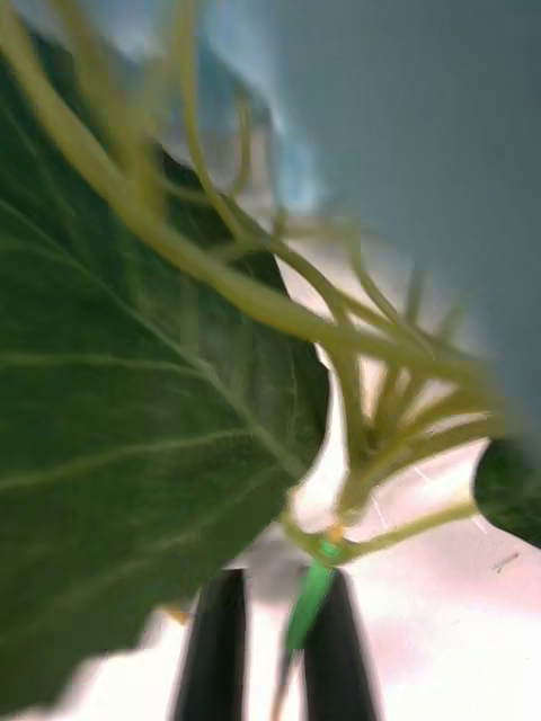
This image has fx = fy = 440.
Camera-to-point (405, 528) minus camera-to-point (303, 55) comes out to 3.1 cm.
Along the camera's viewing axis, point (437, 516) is 9.7 cm out.
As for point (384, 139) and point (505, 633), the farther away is point (505, 633).
